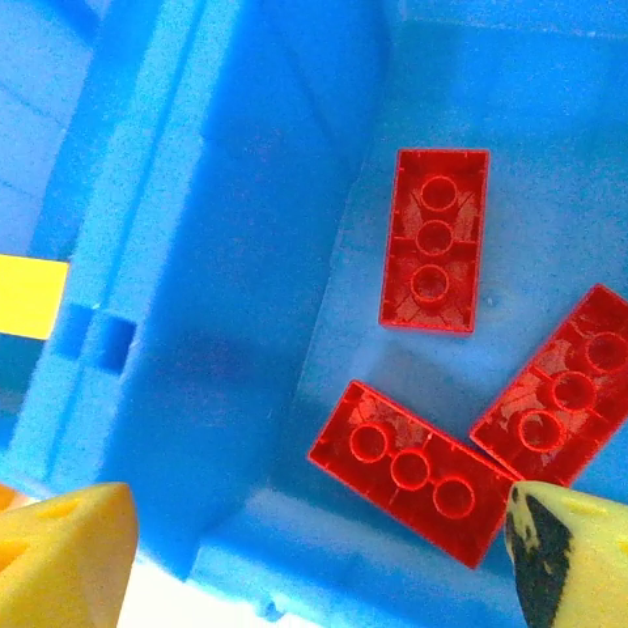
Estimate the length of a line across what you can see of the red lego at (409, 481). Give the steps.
Actual size ≈ 3.1 cm
Edges: (390, 513), (440, 432)
Size in pixels = √((440 − 390)² + (513 − 432)²) = 95 px
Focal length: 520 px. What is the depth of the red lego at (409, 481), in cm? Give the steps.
Distance from the camera = focal length × actual size ÷ size in pixels = 520 × 3.1 ÷ 95 = 17.0 cm
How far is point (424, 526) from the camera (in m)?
0.165
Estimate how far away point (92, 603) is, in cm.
7.7
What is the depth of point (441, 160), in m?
0.183
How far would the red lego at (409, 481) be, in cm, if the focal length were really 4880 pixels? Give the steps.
Distance from the camera = focal length × actual size ÷ size in pixels = 4880 × 3.1 ÷ 95 = 159.2 cm
